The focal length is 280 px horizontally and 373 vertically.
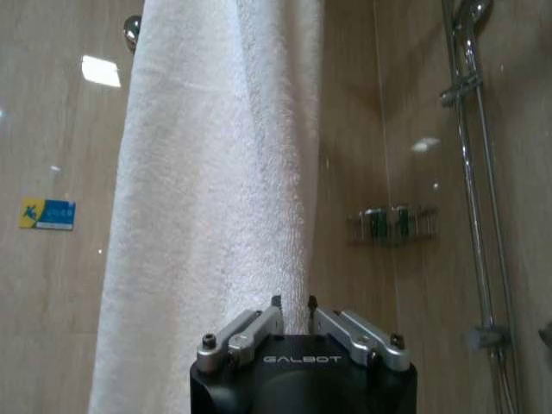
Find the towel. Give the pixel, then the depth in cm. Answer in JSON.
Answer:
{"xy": [216, 190], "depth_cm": 27.4}

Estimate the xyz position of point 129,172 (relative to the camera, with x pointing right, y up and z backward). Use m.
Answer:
(-0.153, 0.030, -0.286)

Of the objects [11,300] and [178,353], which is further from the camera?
[11,300]

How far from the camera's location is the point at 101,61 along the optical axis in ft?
2.889

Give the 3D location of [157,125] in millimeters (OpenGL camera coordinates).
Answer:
(-131, 69, -300)

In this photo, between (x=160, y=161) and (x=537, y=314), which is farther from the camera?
(x=537, y=314)

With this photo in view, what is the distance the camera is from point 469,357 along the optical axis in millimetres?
807

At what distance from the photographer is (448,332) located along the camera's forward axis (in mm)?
875

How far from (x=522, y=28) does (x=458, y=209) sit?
38.8 cm

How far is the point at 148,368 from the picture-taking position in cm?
26.7

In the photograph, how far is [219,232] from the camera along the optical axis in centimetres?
26.6

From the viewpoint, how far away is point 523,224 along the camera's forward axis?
0.710 m

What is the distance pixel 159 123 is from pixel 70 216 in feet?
2.184

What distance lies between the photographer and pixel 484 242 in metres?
0.784

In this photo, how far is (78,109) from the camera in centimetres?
83.4

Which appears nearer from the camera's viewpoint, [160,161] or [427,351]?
[160,161]

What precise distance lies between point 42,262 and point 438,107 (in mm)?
1250

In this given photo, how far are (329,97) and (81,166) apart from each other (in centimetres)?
87.9
